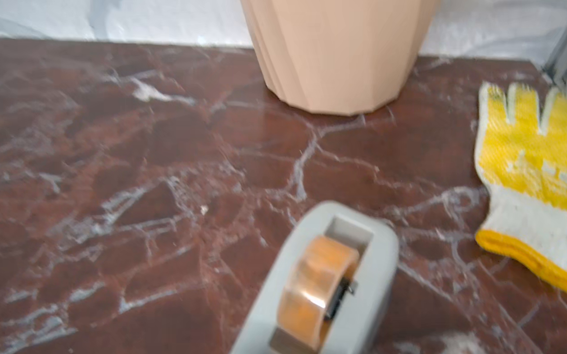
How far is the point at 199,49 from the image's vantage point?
15.55 inches

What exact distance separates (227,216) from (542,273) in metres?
0.213

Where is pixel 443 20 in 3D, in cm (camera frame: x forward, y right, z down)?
(35.2, 18.9, -16.9)

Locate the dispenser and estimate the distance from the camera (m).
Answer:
(300, 346), 0.126 m

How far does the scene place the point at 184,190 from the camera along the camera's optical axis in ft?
0.802

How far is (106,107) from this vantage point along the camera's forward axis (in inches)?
12.70

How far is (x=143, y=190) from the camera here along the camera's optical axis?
247 mm

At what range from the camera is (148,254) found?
0.684 feet

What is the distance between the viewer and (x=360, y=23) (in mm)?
222

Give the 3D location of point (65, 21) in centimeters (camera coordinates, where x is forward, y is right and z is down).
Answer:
(45.2, -27.1, -18.1)

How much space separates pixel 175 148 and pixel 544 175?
305mm

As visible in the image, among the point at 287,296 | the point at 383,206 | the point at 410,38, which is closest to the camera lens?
the point at 287,296

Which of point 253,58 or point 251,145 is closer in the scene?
point 251,145

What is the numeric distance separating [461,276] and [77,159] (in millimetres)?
303

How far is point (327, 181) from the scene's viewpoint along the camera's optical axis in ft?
0.791

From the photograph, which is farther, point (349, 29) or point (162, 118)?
point (162, 118)

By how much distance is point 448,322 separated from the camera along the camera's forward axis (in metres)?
0.159

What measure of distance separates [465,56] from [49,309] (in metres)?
0.457
